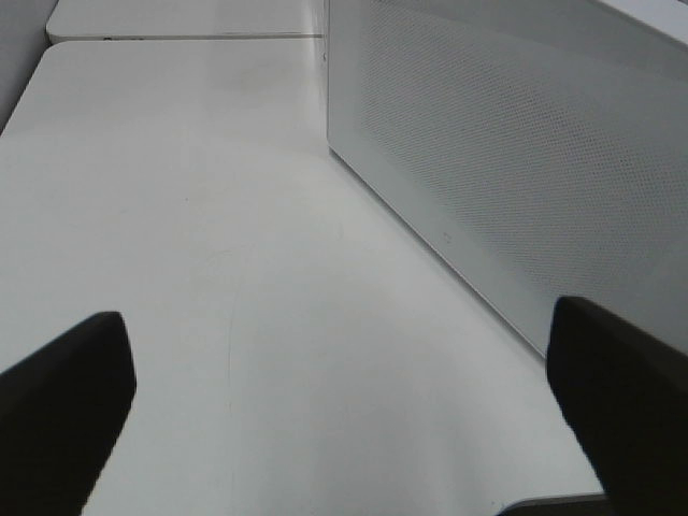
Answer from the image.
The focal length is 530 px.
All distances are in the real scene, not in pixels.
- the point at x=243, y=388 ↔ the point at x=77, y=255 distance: 19.5 centimeters
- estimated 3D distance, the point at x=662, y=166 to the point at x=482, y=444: 21.1 centimeters
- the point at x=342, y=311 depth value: 42.4 centimeters
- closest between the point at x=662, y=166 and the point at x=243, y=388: The point at x=662, y=166
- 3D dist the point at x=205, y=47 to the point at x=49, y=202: 29.2 centimeters
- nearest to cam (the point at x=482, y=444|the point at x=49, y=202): The point at x=482, y=444
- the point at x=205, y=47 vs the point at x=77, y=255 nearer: The point at x=77, y=255
